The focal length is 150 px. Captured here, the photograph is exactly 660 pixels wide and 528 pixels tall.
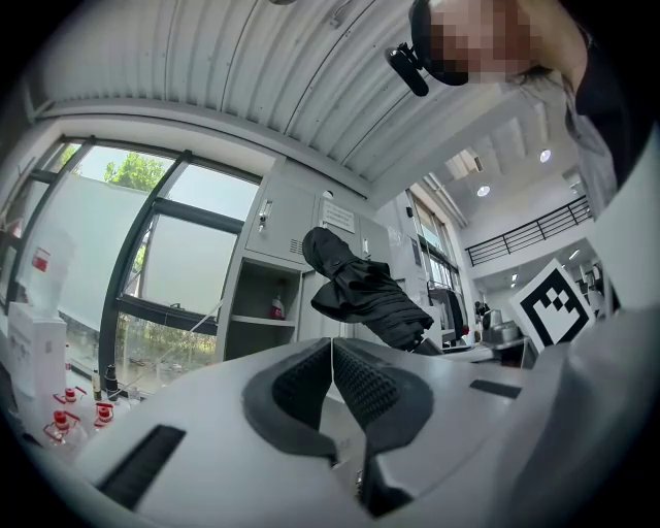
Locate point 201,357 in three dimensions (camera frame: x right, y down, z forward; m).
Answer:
(-0.880, 0.643, 0.780)

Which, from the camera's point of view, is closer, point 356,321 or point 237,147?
point 356,321

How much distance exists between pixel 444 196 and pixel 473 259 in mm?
2700

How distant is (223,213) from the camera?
121.2 centimetres

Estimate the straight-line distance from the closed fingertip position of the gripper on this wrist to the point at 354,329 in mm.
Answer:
325

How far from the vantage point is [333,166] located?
1.588 m

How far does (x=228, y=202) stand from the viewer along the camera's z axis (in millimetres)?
1272

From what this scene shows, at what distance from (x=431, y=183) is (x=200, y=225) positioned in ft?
18.473

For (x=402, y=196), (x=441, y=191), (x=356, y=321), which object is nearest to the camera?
(x=356, y=321)

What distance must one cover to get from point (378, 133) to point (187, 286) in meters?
2.204

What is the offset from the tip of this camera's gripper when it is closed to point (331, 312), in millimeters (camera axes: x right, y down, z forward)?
(-7, 6, 72)

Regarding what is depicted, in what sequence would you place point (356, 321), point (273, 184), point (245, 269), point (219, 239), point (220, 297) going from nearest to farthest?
point (356, 321)
point (273, 184)
point (245, 269)
point (220, 297)
point (219, 239)

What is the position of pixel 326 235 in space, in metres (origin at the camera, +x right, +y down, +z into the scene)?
(-0.008, -0.048, 0.264)

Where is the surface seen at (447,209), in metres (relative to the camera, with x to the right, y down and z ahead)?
(4.307, -1.987, 4.815)

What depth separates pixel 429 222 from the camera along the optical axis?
4.213m

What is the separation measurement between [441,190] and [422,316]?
19.230 feet

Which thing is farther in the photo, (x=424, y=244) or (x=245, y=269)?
(x=424, y=244)

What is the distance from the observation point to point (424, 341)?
0.445ft

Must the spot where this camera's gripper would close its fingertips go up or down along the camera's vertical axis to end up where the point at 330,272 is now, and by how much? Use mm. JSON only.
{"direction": "up", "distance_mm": 40}

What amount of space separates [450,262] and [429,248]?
1427mm

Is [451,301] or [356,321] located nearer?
[356,321]

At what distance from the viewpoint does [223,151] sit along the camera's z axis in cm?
115.6

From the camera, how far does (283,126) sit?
4.104 ft

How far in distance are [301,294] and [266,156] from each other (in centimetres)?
144.7

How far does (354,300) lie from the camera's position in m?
0.170

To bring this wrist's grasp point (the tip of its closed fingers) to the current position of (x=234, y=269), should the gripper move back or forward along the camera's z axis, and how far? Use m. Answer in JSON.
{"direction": "forward", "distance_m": 0.383}

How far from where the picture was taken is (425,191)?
404.2cm
